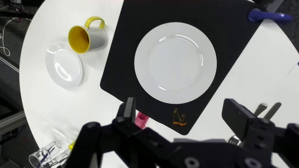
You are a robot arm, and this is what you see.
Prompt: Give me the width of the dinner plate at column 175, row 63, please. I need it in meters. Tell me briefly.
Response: Width-wise, the dinner plate at column 175, row 63 comes in at 0.24 m.

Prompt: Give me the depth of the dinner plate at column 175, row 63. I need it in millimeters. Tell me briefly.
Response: The camera is separated from the dinner plate at column 175, row 63 by 481 mm.

